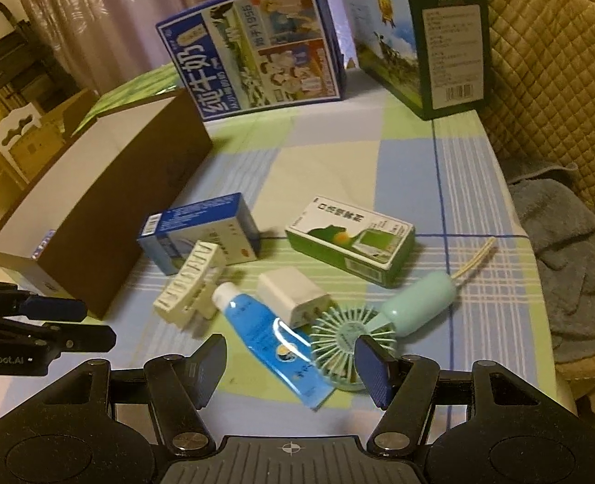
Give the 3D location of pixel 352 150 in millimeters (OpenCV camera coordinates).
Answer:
(76, -125, 456)

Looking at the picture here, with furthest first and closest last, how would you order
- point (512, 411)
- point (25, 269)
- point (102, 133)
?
point (102, 133) > point (25, 269) > point (512, 411)

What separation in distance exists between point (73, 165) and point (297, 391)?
56.9 centimetres

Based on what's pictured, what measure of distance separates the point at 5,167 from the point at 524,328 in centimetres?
185.0

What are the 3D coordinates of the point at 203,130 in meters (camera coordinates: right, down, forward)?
(-0.154, -0.184, 0.535)

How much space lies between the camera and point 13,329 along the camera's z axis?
0.137 m

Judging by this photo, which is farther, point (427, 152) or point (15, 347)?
point (427, 152)

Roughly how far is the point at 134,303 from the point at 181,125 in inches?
10.79

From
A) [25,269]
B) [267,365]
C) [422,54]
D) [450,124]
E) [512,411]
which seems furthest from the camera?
[450,124]

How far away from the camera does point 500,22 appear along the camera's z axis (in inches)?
17.57

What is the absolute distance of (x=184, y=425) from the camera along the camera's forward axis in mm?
60

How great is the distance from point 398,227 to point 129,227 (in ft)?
1.069

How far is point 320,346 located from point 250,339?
0.237ft

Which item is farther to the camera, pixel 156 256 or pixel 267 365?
pixel 156 256

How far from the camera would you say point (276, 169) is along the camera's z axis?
1.548ft

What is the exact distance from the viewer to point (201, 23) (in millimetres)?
477

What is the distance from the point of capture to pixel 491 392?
6.7 centimetres

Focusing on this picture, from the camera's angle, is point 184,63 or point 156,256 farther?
point 184,63

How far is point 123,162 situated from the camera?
0.388 metres

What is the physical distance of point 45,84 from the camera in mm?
1479

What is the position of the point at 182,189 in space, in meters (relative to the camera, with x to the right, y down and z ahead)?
(-0.174, -0.081, 0.503)

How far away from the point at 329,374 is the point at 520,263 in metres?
0.210

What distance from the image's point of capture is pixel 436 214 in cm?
34.8
